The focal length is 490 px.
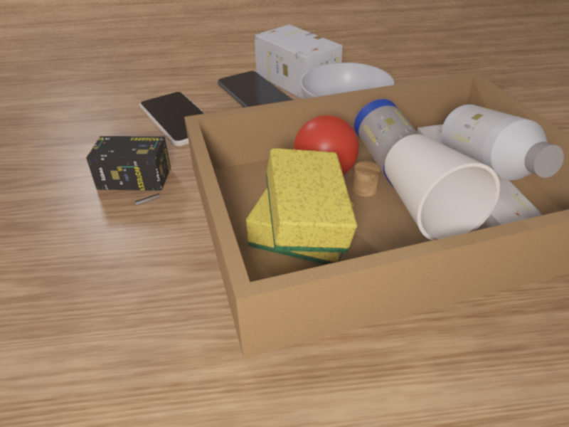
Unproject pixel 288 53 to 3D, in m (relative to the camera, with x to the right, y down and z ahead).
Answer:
(0.006, -0.250, 0.768)

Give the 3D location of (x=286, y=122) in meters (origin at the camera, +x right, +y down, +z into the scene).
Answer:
(0.002, -0.115, 0.624)

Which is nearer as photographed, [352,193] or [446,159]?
[446,159]

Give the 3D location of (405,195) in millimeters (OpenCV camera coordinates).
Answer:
(109, -16, 447)

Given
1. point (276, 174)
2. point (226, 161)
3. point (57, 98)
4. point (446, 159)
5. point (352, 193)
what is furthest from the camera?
point (57, 98)

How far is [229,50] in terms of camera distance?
3.132 feet

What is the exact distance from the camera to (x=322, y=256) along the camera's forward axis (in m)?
0.49

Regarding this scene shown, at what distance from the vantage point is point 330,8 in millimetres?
1145

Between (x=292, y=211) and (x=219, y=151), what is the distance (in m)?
0.22

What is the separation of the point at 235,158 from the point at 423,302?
1.009ft

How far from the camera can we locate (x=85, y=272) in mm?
501

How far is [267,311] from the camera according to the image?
0.39 m

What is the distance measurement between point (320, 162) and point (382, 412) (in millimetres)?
237

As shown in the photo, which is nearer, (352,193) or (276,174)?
(276,174)

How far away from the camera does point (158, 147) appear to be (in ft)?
1.94

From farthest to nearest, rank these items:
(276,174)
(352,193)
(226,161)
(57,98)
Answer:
(57,98), (226,161), (352,193), (276,174)

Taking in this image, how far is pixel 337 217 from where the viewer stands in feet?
1.44

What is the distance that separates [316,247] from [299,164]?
0.09 metres

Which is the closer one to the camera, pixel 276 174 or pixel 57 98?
pixel 276 174

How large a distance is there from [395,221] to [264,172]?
17.9 centimetres

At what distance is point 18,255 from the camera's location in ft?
1.72

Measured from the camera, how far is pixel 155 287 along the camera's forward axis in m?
0.48

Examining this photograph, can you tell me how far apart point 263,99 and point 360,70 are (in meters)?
0.16
